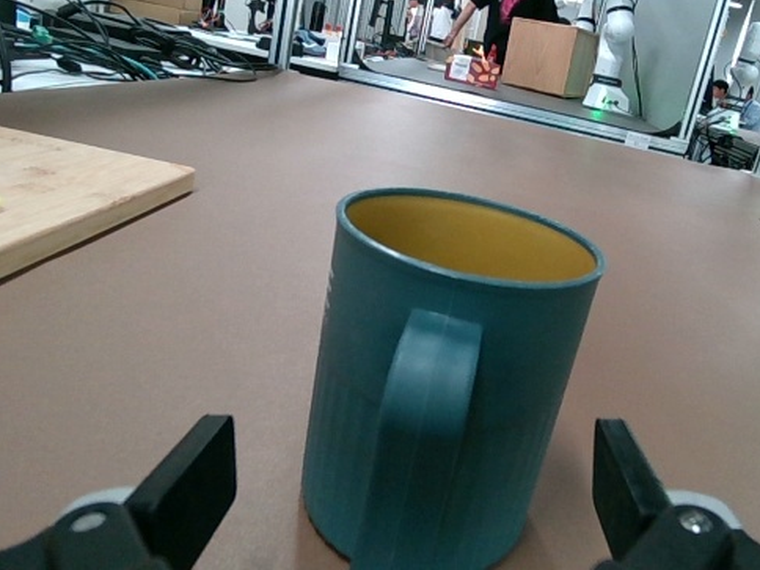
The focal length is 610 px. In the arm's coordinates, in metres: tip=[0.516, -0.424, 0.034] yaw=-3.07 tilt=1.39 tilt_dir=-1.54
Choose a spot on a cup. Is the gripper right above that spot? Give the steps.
Cup: pixel (459, 299)
Going straight down, the gripper lands at: (390, 561)
Offset right in the image ≈ 0.002 m
Offset up in the image ≈ -0.010 m (measured parallel to the ground, though from here the point appears above the landing spot)
Image right, in the arm's axes = (cos(yaw), sin(yaw)) = (cos(-3.07), sin(-3.07)) = (-0.997, -0.072)
Image up, in the arm's axes = (-sin(yaw), cos(yaw)) = (0.072, -0.997)
Move = offset right × image right + offset up × image up = 0.002 × (-0.997, -0.072) + (-0.010) × (0.072, -0.997) = (-0.003, 0.010) m
Goal = tip + move = (0.516, -0.424) + (-0.003, 0.010) = (0.513, -0.414) m
Length of the move = √((-0.003)² + 0.010²) = 0.010 m
Lined up (within 0.02 m)? 0.010 < 0.02, so yes
